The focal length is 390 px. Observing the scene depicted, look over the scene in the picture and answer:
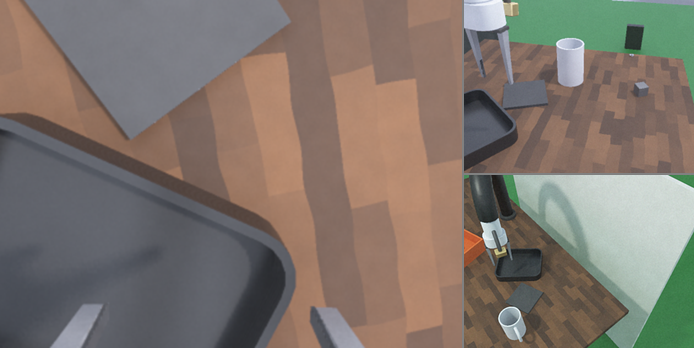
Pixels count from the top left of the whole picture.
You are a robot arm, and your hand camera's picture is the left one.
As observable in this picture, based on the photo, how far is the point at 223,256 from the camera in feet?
0.79

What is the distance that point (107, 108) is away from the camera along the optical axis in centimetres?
21.4

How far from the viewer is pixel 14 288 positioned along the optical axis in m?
0.23

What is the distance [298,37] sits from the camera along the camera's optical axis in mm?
221

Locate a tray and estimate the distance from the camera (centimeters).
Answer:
(65, 250), 23.2 centimeters

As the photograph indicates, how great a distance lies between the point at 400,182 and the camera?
0.24 m

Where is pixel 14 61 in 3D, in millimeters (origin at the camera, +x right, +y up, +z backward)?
(-122, 63, -212)

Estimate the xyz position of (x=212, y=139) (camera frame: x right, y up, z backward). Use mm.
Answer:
(-11, 20, -229)

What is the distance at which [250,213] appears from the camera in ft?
0.76

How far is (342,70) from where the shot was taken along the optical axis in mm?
227

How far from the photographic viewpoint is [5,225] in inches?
8.91
